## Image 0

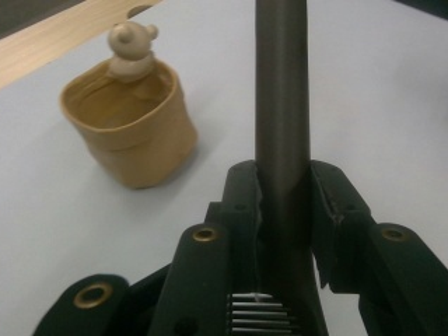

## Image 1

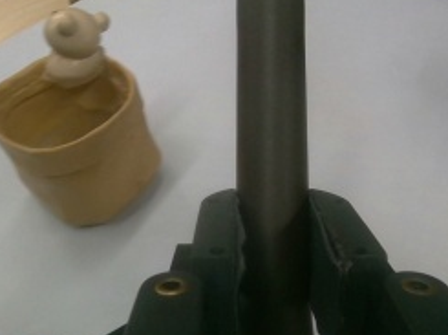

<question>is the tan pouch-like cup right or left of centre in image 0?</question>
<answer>Left</answer>
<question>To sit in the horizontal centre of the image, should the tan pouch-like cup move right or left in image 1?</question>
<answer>Right</answer>
